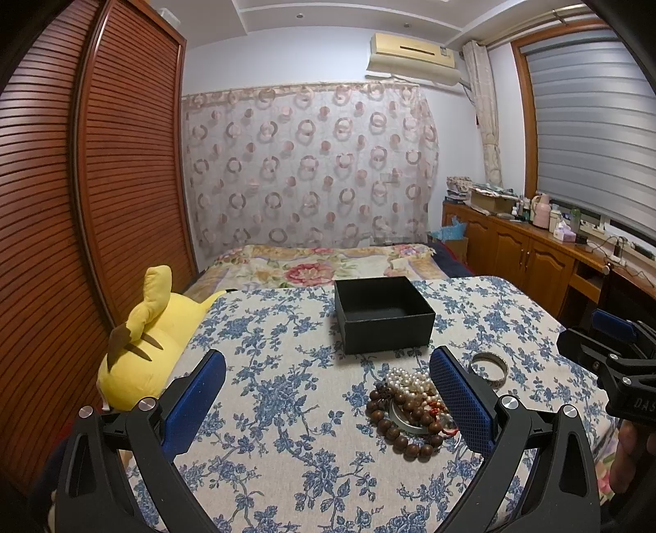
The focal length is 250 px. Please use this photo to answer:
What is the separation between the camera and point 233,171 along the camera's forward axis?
195.6cm

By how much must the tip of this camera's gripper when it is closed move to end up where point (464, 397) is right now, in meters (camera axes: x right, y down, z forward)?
(0.049, 0.008, -0.057)

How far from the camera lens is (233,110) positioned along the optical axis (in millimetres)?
1726

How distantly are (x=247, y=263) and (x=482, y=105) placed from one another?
2.383 m

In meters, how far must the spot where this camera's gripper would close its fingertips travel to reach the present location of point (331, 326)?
0.277

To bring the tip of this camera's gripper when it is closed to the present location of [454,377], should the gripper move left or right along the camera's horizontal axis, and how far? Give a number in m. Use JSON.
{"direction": "right", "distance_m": 0.049}

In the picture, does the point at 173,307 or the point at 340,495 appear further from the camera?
the point at 173,307

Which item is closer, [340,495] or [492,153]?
[340,495]

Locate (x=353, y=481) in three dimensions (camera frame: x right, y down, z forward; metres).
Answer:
(0.023, 0.183, 0.173)

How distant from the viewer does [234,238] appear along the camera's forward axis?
2.193 metres

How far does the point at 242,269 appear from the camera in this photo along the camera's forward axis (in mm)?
1283

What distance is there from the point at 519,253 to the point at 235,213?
227.6 centimetres

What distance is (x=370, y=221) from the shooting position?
2.250 meters

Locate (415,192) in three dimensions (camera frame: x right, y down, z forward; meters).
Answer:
(0.811, -0.797, 2.141)

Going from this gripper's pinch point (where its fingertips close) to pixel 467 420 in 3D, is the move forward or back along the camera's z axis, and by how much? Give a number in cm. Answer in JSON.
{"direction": "back", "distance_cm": 6.2}

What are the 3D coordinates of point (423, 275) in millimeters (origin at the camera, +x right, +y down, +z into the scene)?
(490, -20, 1233)

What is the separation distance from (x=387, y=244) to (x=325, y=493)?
2.302 metres

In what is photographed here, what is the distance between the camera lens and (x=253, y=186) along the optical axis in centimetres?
203.1

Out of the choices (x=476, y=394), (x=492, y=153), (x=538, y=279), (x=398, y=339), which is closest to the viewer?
(x=476, y=394)

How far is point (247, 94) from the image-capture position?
5.514 ft

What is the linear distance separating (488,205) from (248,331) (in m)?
1.927

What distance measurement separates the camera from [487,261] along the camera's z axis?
165.0 cm

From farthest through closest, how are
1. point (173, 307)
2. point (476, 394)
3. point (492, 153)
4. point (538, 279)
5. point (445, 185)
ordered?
1. point (445, 185)
2. point (492, 153)
3. point (538, 279)
4. point (173, 307)
5. point (476, 394)

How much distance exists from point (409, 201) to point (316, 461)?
2.300 meters

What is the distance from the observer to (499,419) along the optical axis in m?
0.057

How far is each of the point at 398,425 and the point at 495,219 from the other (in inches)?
70.78

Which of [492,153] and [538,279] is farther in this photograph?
[492,153]
